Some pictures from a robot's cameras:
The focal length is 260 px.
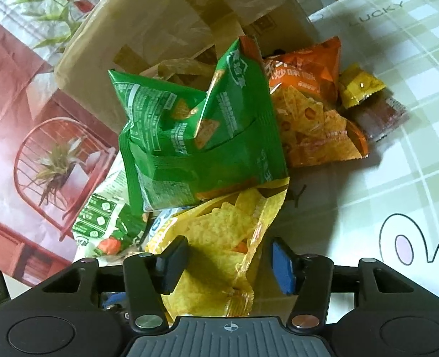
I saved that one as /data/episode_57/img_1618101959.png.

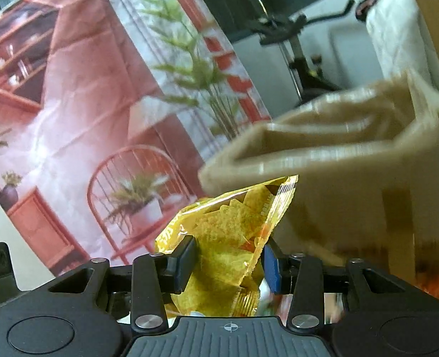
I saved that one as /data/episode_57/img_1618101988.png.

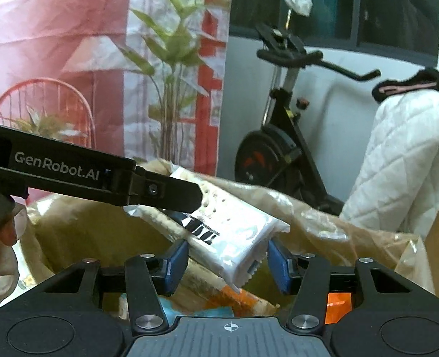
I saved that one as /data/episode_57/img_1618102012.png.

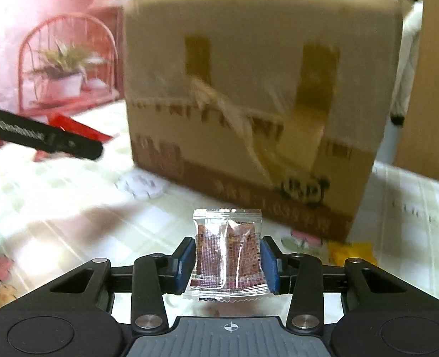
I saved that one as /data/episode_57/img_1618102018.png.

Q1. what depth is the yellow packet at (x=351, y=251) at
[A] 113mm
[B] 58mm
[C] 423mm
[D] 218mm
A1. [D]

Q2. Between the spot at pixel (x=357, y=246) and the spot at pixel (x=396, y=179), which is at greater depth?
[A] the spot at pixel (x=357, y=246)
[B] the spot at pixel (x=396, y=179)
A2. [B]

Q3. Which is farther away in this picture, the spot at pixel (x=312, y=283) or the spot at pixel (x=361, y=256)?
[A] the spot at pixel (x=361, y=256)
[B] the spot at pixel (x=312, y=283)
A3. [A]

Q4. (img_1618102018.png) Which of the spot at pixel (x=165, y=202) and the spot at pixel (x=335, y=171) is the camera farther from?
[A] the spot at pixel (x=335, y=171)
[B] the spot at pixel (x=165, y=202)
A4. [B]

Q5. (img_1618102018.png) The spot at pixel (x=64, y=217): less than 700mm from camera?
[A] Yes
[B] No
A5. [A]

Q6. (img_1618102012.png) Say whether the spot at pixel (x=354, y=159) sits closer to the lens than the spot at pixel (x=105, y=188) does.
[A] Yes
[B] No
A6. [B]

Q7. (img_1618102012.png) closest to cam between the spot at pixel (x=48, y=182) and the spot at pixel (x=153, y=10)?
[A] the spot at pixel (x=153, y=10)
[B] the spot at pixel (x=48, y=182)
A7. [B]

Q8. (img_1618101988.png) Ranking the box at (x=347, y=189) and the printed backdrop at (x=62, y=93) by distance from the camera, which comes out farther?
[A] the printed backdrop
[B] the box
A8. [A]

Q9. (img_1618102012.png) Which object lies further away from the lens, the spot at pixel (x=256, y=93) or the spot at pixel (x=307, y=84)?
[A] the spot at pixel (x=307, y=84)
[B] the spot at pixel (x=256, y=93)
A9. [B]

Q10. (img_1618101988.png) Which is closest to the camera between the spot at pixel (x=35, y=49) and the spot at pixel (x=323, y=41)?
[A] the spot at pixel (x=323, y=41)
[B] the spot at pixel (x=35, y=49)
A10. [B]

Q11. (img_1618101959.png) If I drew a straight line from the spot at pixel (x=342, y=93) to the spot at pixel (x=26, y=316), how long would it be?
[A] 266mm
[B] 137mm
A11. [A]

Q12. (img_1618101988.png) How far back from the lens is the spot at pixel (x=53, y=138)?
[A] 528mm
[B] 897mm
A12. [B]

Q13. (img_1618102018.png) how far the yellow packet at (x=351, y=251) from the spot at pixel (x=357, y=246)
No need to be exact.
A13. 17mm

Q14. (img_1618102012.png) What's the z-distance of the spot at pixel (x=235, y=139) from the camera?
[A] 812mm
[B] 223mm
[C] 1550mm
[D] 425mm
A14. [C]

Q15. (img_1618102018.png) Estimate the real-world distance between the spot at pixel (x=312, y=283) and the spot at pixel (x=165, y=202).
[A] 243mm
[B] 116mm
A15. [A]

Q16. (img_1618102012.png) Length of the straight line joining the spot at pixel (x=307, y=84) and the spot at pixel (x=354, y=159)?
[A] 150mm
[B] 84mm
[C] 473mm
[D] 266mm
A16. [C]

